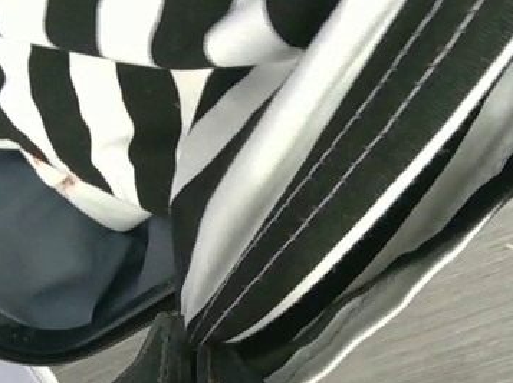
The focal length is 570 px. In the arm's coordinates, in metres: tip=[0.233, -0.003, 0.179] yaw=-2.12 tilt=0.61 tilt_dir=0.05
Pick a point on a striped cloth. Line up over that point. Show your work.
Striped cloth: pixel (174, 22)
Going straight down, the gripper lands at: (311, 179)
Offset right in the picture ≈ -0.023 m
Offset up in the picture ≈ 0.075 m
Picture right, in the arm's axes = (cos(yaw), sin(yaw)) = (cos(-2.12), sin(-2.12)) = (-0.522, -0.853)
Picture up, in the arm's axes = (-sin(yaw), cos(yaw)) = (0.853, -0.522)
Move = offset right × picture right + offset up × picture up = -0.023 × (-0.522, -0.853) + 0.075 × (0.853, -0.522) = (0.076, -0.020) m
Goal = tip + move = (0.233, -0.003) + (0.076, -0.020) = (0.309, -0.023) m
Distance to move = √(0.076² + (-0.020)²) = 0.079 m
Lined up before moving (within 0.02 m)? 0.079 ≥ 0.02, so no
